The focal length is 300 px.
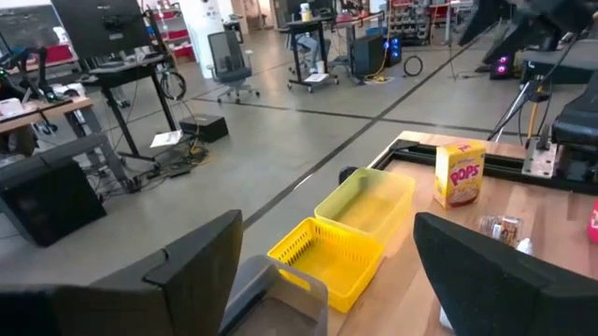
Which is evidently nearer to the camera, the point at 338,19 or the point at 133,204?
the point at 133,204

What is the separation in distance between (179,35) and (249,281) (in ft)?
22.711

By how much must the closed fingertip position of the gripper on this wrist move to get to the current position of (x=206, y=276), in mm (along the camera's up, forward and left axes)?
(-8, -34, 34)

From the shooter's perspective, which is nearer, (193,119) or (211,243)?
(211,243)

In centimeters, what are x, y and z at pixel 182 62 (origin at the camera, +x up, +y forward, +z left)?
(244.5, 676.8, 267.5)

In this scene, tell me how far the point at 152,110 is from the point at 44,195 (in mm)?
2702

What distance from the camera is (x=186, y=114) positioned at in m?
4.092

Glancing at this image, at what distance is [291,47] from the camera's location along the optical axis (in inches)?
170.28

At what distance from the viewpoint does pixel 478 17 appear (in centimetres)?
45.7

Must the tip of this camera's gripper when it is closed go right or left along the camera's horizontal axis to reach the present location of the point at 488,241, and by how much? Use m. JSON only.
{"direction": "right", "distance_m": 0.040}

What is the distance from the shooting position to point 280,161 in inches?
107.83

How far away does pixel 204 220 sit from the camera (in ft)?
7.058

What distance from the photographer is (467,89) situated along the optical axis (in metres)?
3.554

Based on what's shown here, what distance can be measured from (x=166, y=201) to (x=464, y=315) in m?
2.644

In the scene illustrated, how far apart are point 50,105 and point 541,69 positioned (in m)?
2.828

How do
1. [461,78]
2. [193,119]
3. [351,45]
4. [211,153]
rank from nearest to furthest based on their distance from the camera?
[211,153] < [193,119] < [461,78] < [351,45]

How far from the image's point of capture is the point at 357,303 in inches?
17.47

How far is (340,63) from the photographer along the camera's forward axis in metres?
4.788

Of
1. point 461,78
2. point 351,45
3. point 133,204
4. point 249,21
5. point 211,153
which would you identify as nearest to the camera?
point 133,204

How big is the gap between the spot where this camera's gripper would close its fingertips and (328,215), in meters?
0.485

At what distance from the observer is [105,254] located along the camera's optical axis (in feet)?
6.561

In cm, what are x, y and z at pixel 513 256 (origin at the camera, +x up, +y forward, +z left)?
(-2.0, 7.1, -5.0)

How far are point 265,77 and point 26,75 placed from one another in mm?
3598

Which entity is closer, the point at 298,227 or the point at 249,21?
the point at 298,227

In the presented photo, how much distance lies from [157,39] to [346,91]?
237.8cm

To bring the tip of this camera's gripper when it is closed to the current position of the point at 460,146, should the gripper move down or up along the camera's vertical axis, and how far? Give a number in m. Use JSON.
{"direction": "up", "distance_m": 0.064}

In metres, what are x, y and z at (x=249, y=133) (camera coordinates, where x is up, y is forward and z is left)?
(0.413, 3.399, 0.580)
